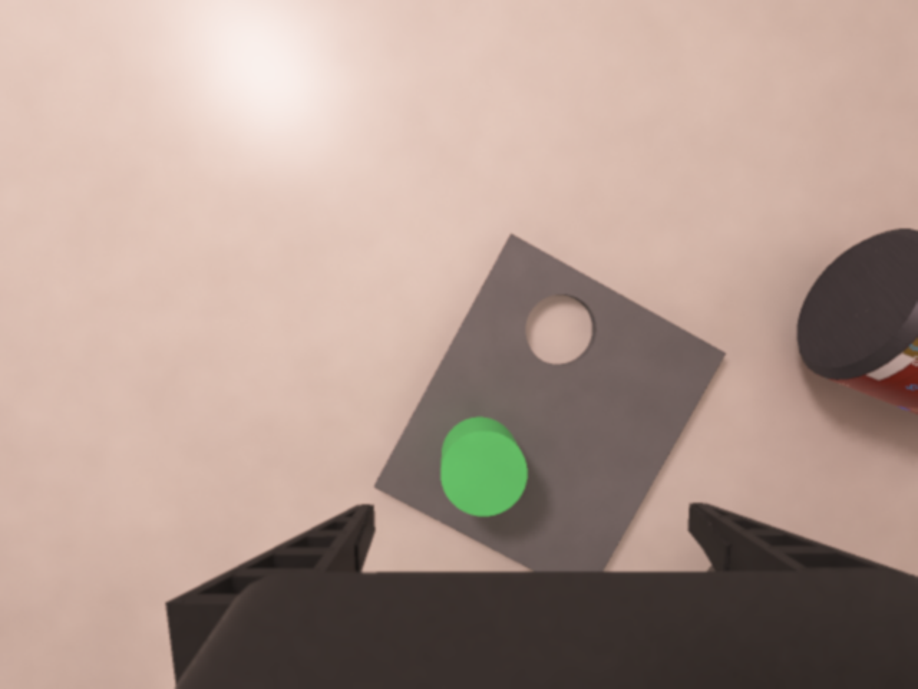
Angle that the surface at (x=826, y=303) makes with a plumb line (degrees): 0 degrees
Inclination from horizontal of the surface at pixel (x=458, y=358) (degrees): 0 degrees
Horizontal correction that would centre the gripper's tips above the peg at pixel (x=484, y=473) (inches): 0.7 inches
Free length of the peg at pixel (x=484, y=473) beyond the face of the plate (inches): 1.3 inches
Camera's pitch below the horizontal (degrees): 87 degrees
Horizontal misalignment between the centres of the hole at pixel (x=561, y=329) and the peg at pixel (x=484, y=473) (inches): 3.0 inches
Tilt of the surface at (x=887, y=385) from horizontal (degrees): 65 degrees
